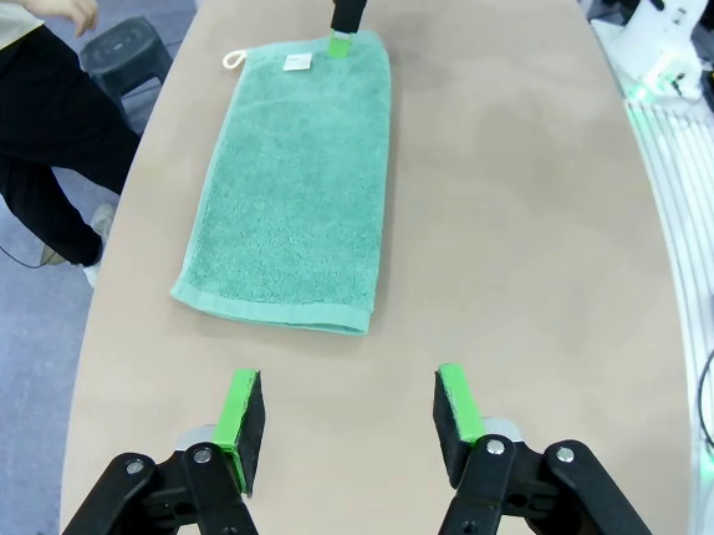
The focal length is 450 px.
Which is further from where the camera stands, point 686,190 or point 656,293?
point 686,190

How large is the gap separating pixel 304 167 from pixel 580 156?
1.009ft

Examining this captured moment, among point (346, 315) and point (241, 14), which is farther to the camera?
point (241, 14)

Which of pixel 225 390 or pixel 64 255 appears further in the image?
pixel 64 255

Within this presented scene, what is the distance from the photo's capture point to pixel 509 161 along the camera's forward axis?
453 mm

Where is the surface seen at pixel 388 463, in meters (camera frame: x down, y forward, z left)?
(0.156, 0.337, -0.026)

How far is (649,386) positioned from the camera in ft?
1.171

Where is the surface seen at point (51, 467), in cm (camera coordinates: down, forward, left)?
(62.9, 108.9, 95.6)

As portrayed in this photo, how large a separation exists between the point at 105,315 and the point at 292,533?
26.0 cm

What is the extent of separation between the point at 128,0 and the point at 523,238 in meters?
2.609

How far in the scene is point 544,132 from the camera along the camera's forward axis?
1.545 feet

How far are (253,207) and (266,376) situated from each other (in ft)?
0.530

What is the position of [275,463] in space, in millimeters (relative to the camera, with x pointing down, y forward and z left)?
(157, 335, 65)

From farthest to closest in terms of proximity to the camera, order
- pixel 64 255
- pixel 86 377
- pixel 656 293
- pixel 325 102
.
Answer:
pixel 64 255, pixel 325 102, pixel 656 293, pixel 86 377

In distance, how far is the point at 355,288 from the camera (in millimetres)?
393

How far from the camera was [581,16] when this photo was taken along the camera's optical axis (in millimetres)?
575

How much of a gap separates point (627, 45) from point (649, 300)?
1.886ft

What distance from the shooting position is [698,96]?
664mm

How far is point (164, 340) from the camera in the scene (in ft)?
1.226

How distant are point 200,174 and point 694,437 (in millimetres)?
699

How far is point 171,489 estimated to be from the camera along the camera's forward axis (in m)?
0.087

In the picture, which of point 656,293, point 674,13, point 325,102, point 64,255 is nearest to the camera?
point 656,293

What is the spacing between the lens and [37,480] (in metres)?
1.066
